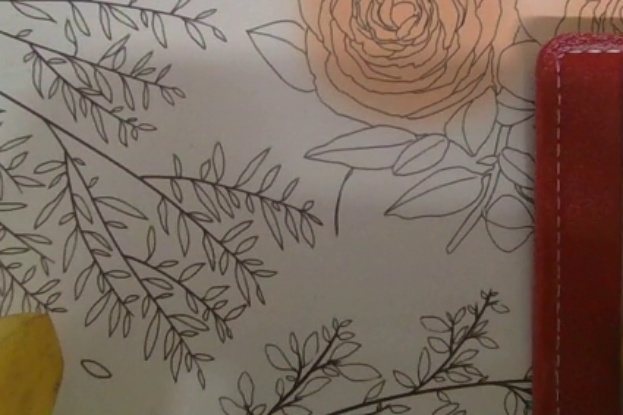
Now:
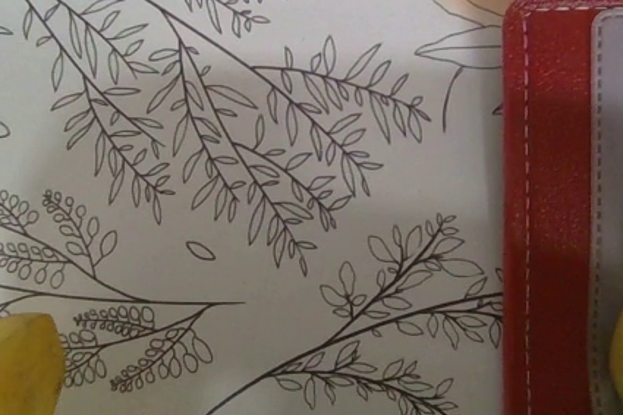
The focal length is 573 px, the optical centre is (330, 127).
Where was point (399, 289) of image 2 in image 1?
[298, 397]
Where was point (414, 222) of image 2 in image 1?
[310, 328]
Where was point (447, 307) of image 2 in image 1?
[347, 412]
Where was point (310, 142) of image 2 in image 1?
[202, 252]
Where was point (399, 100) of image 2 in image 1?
[290, 205]
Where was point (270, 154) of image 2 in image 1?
[163, 266]
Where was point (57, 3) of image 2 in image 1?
out of view
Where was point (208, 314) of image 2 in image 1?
out of view
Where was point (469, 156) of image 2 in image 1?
[363, 258]
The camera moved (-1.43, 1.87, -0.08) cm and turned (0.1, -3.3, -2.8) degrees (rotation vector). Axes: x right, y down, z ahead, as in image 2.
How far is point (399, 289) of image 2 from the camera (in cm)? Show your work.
Match in image 1: (298, 397)
Lens distortion: small
Corrected for the turn = (298, 397) rotated by (-0.1, 3.3, 2.8) degrees = (318, 397)
Parallax in y = 397 - 289 = 108 px
Pixels from centre = 397 - 127 = 270 px
Depth = (focal length * move down - pixels from centre * move ahead) / parallax = (573 * 1.87 - 270 * (-0.08)) / 108 = (1071.51 - (-21.6)) / 108 = 1093.11 / 108 = 10.1 cm
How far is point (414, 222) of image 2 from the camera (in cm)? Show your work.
Match in image 1: (310, 328)
Lens distortion: small
Corrected for the turn = (310, 328) rotated by (-0.1, 3.3, 2.8) degrees = (333, 329)
Parallax in y = 329 - 222 = 107 px
Pixels from centre = 329 - 127 = 202 px
Depth = (focal length * move down - pixels from centre * move ahead) / parallax = (573 * 1.87 - 202 * (-0.08)) / 107 = (1071.51 - (-16.16)) / 107 = 1087.67 / 107 = 10.2 cm
